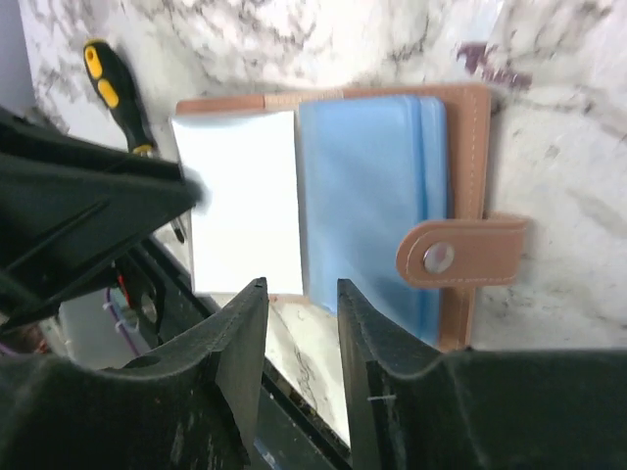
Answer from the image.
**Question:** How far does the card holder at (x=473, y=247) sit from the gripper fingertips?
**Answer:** Around 64 millimetres, I'd say.

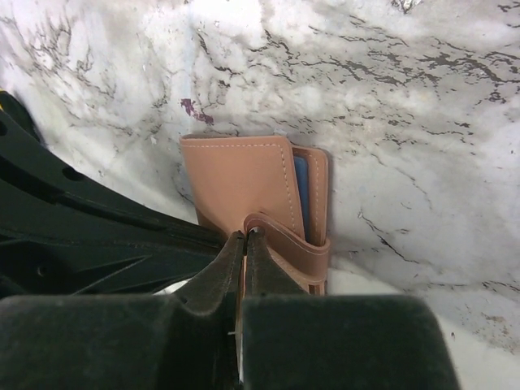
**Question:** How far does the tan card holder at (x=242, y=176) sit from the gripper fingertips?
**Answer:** Around 29 millimetres, I'd say.

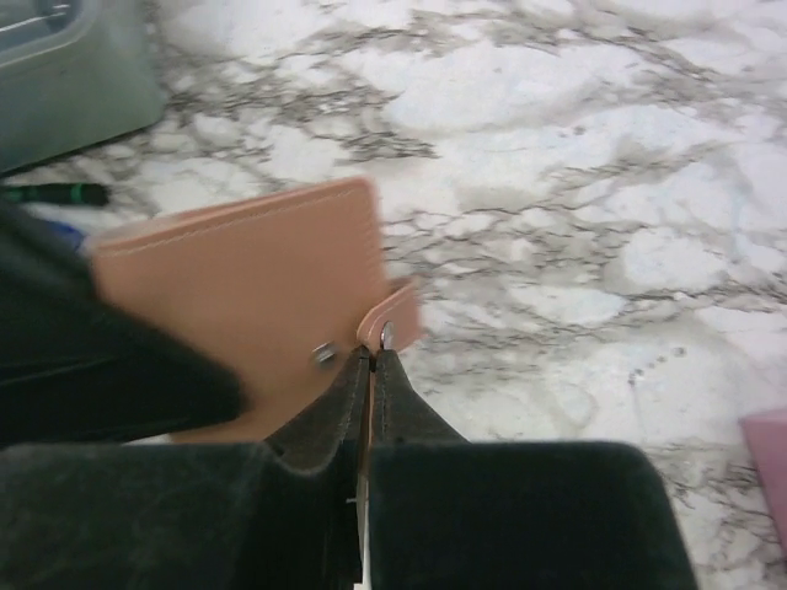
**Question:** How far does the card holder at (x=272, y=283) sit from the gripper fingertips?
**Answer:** Around 40 millimetres, I'd say.

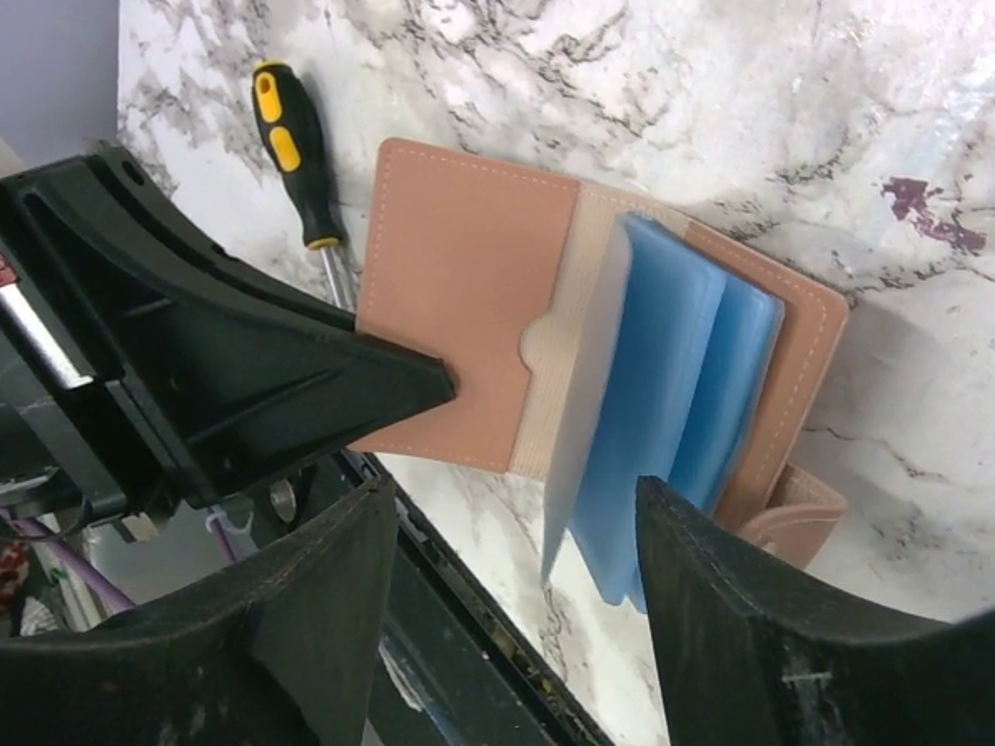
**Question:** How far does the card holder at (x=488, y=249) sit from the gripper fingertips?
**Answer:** Around 84 millimetres, I'd say.

